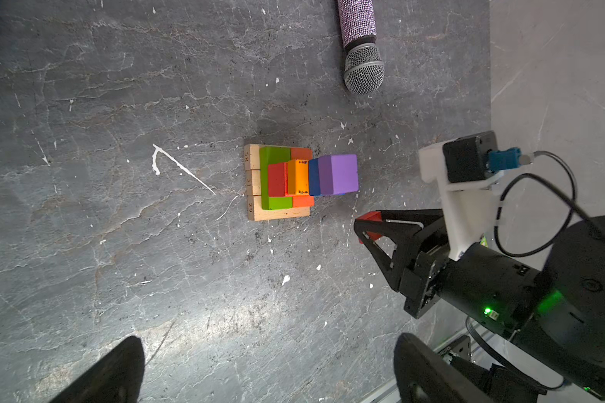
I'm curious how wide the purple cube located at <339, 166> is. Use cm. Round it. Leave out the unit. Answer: 3
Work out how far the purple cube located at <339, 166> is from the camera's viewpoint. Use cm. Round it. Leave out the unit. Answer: 21
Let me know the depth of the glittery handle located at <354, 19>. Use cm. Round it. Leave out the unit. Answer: 32
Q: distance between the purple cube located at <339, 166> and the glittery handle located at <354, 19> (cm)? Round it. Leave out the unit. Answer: 22
